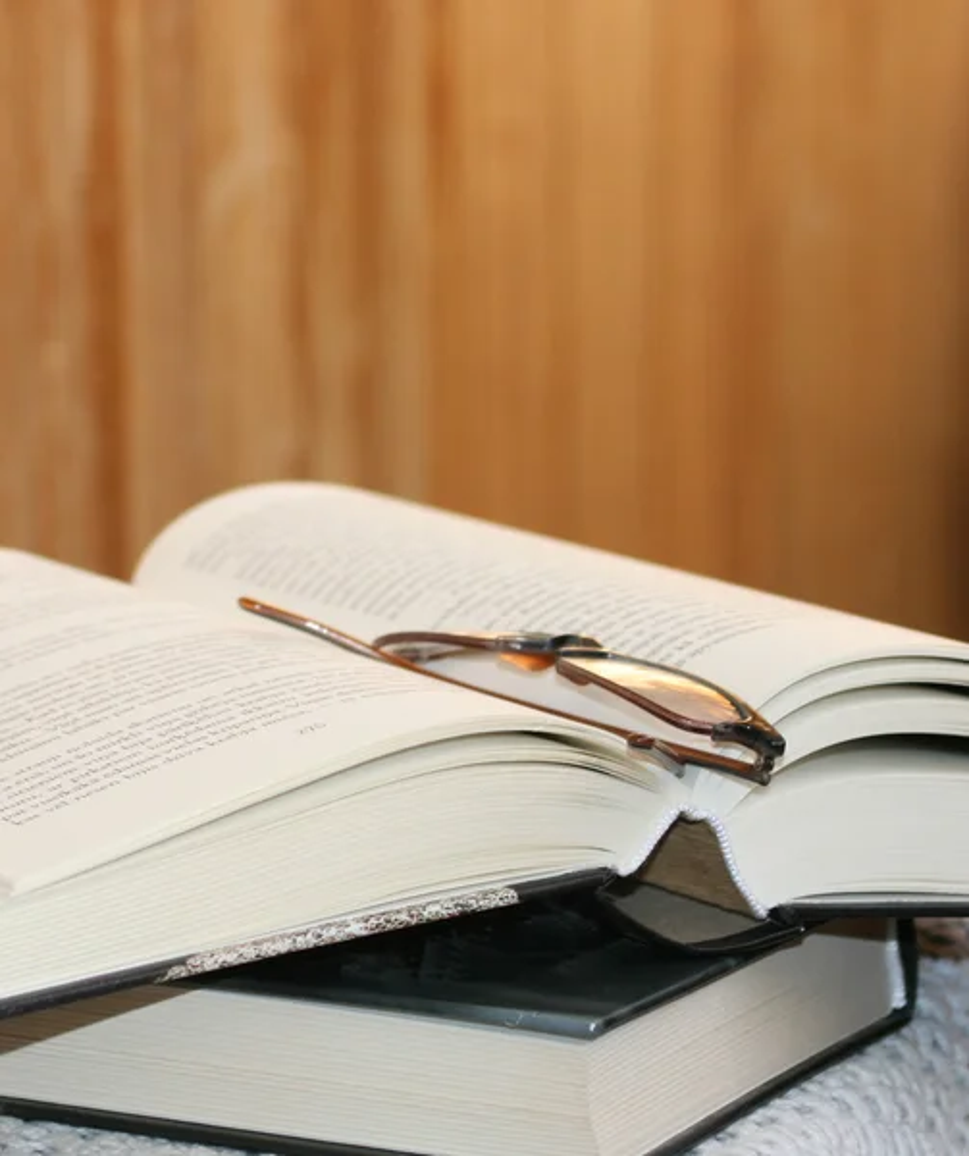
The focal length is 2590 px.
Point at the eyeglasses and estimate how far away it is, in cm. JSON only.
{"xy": [586, 671], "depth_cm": 64.8}
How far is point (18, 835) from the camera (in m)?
0.524
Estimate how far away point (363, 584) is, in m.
0.767
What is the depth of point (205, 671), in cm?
59.8
